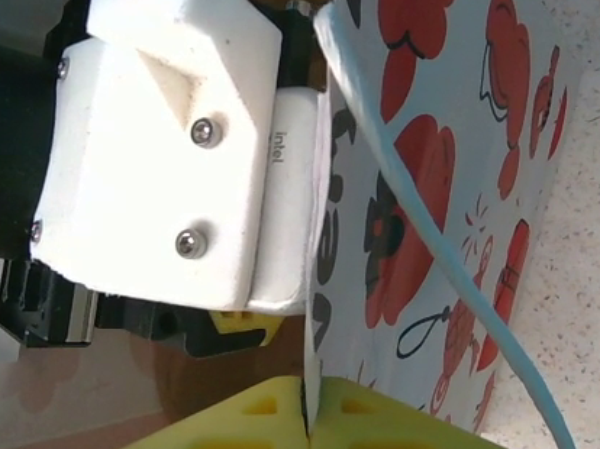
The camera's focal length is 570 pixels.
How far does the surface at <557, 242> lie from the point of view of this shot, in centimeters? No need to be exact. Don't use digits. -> thirty-one centimetres
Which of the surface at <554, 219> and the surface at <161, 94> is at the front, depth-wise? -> the surface at <161, 94>
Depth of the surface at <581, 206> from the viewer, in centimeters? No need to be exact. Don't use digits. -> thirty-one centimetres
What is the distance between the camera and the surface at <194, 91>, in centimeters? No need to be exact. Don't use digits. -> eleven centimetres
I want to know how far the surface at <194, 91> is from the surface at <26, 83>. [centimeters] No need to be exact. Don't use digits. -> six centimetres
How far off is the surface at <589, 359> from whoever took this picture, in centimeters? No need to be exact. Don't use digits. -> thirty centimetres
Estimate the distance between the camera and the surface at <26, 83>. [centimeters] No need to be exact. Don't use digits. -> fourteen centimetres
